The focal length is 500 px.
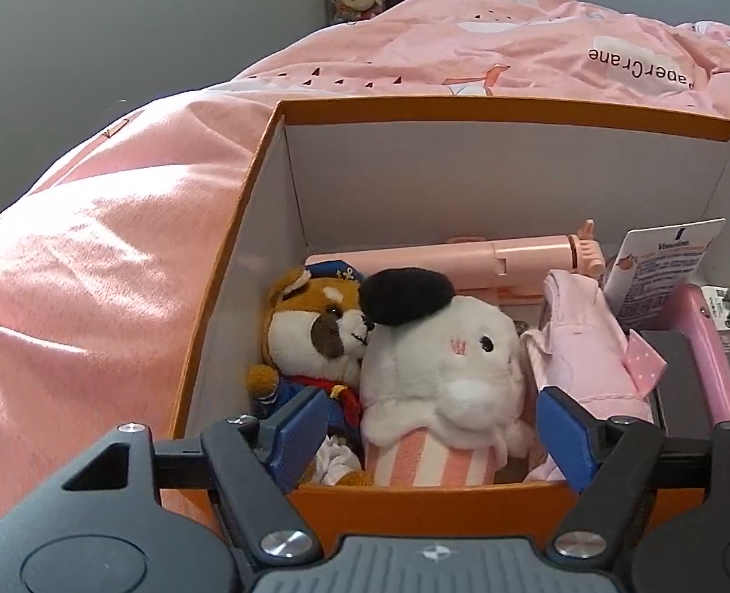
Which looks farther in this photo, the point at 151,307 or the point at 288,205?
the point at 288,205

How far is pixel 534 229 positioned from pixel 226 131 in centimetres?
21.7

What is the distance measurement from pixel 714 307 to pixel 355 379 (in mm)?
195

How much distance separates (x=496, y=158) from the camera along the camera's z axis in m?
0.279

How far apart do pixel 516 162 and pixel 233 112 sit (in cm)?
19.4

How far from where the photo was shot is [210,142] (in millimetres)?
295

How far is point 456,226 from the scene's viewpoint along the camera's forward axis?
32.3 centimetres

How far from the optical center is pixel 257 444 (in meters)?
0.099

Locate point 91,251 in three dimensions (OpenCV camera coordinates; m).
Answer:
(-0.127, -0.019, 0.203)

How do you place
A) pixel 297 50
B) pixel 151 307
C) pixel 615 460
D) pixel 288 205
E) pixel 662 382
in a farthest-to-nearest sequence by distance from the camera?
pixel 297 50 → pixel 288 205 → pixel 151 307 → pixel 662 382 → pixel 615 460

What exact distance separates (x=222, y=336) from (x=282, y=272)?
3.92 inches

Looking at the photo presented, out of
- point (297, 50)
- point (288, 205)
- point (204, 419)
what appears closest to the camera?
point (204, 419)

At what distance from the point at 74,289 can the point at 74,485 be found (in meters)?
0.138

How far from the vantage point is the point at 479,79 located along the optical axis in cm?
57.8

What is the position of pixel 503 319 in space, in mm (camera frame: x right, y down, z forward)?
(62, 11, 217)

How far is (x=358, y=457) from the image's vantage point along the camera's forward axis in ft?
0.666

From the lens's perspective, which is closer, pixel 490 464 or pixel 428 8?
pixel 490 464

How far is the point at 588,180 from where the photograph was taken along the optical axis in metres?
0.280

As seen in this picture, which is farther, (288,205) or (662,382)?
(288,205)

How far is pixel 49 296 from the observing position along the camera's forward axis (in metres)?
0.179

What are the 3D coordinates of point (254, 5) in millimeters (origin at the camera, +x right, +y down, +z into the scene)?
(-445, -1060, 1577)

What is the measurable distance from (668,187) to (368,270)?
7.99 inches

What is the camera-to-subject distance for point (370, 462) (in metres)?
0.195
